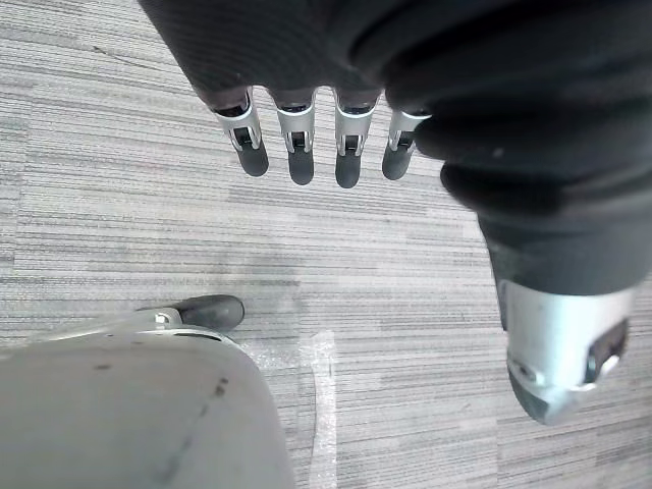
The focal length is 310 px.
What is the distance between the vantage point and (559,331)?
0.073m

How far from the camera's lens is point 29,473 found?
0.086 m

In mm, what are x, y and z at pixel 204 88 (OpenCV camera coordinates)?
(-38, -48, 90)

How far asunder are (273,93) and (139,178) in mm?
550

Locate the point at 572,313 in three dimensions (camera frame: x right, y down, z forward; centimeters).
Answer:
(5.4, 1.3, 7.0)

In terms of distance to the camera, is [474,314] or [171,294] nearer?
[171,294]

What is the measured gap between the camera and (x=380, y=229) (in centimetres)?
65.9

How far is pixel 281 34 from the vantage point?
0.067 metres

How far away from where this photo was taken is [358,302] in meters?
0.636

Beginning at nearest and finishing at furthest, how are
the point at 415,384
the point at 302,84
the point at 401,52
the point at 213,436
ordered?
the point at 401,52
the point at 302,84
the point at 213,436
the point at 415,384

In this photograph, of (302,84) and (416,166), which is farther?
(416,166)

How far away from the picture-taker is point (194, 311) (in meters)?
0.522

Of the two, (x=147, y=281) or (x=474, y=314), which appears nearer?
(x=147, y=281)

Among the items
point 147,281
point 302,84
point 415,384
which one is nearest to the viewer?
point 302,84

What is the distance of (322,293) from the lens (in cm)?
61.6

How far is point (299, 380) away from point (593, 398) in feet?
2.508

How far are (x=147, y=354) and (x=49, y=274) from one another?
1.595ft

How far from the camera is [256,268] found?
583 millimetres

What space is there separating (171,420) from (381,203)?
595 mm

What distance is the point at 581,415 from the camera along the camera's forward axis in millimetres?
770

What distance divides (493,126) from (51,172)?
67.5cm

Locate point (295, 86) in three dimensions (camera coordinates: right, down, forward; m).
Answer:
(-0.011, -0.047, 0.087)

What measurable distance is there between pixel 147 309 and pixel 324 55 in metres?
0.573
